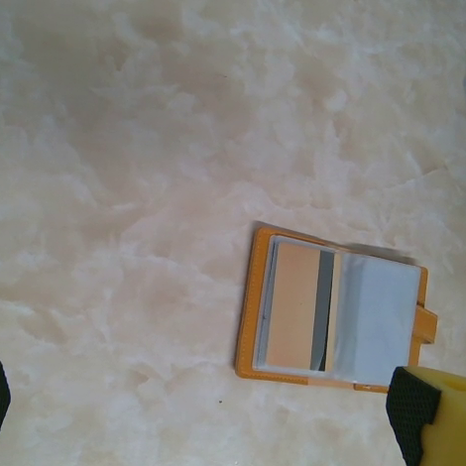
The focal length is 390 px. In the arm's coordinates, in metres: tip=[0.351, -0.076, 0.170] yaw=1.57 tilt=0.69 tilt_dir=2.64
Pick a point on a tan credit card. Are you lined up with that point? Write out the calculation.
Tan credit card: at (296, 308)
Going straight down, the gripper lands at: (103, 329)
Offset right in the image ≈ 0.132 m
Offset up in the image ≈ 0.012 m
Image right, in the arm's axes = (cos(yaw), sin(yaw)) = (cos(1.57), sin(1.57)) = (0.001, 1.000)
Image up, in the arm's axes = (-sin(yaw), cos(yaw)) = (-1.000, 0.001)
Move = offset right × image right + offset up × image up = 0.132 × (0.001, 1.000) + 0.012 × (-1.000, 0.001) = (-0.012, 0.132) m
Goal = tip + move = (0.351, -0.076) + (-0.012, 0.132) = (0.339, 0.056) m
Length of the move = √((-0.012)² + 0.132²) = 0.133 m
Lined up (within 0.02 m)? 0.133 ≥ 0.02, so no
